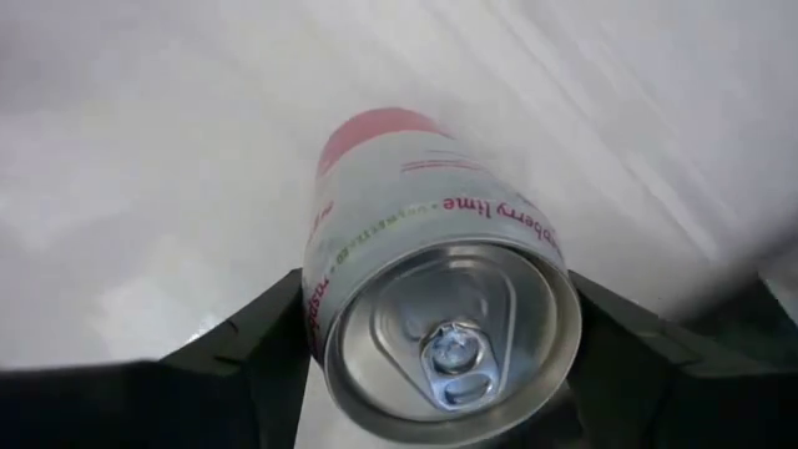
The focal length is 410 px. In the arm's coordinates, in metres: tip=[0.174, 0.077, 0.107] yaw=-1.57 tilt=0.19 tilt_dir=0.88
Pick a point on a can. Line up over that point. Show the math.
Can: at (442, 303)
Spot straight below the gripper: (437, 293)
Offset right in the picture: about 0.002 m
Offset up in the picture: about 0.008 m, ignoring height (the point only appears below the landing spot because of the viewpoint)
Picture right, in the arm's axes = (cos(yaw), sin(yaw)) = (cos(-1.57), sin(-1.57)) = (0.001, -1.000)
Picture up, in the arm's axes = (-sin(yaw), cos(yaw)) = (1.000, 0.001)
Move = offset right * picture right + offset up * picture up = 0.002 * (0.001, -1.000) + 0.008 * (1.000, 0.001) = (0.008, -0.002) m
Goal = tip + move = (0.174, 0.077) + (0.008, -0.002) = (0.182, 0.075) m
Length of the move = sqrt(0.008^2 + (-0.002)^2) = 0.008 m
Lined up already (within 0.02 m)? 0.008 < 0.02, so yes
